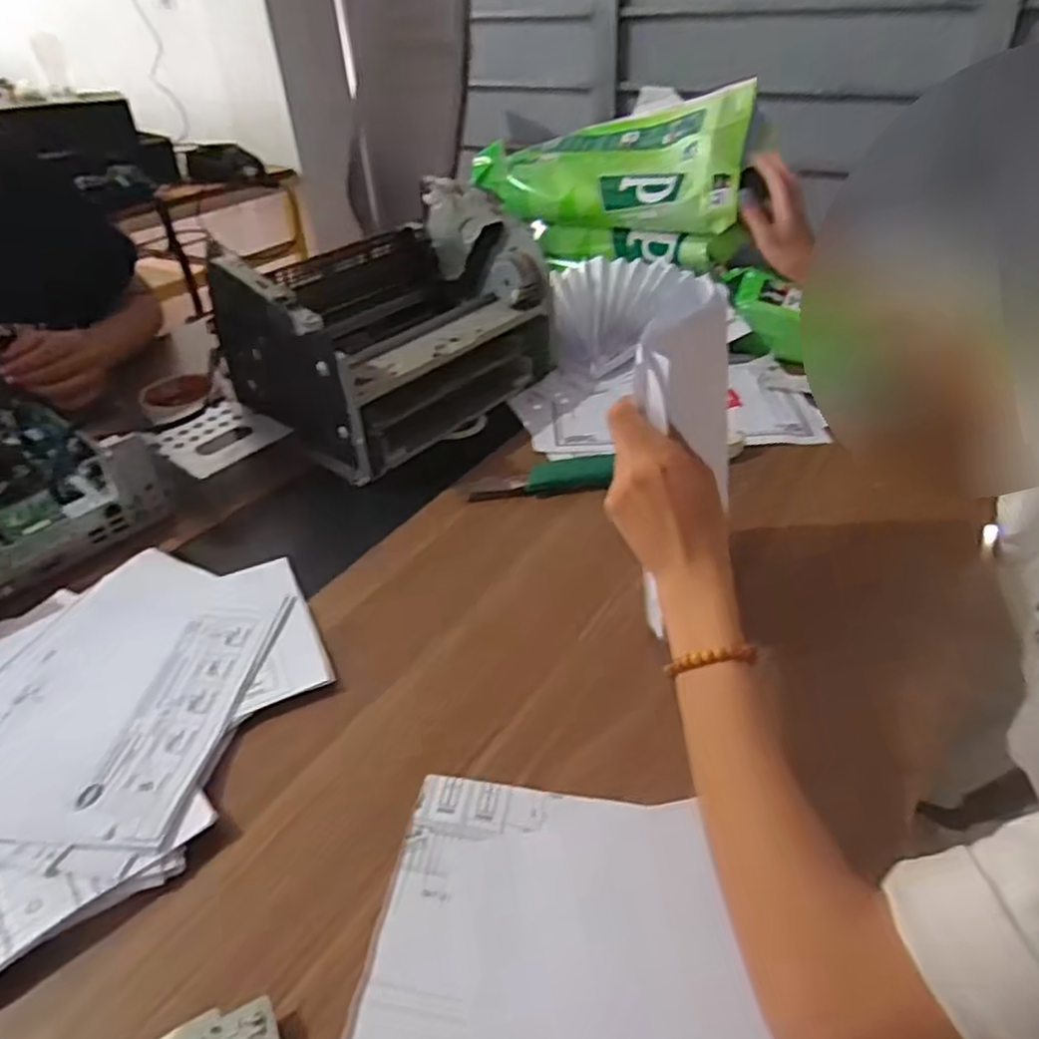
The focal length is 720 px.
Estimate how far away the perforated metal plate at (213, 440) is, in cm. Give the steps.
Opposite edges: (153, 441), (290, 431)
True size ≈ 13.2 cm
Apparent size = √((290 − 153)² + (441 − 431)²) = 137 px
Depth = focal length × true size / apparent size = 720 × 13.2 / 137 = 69.4 cm
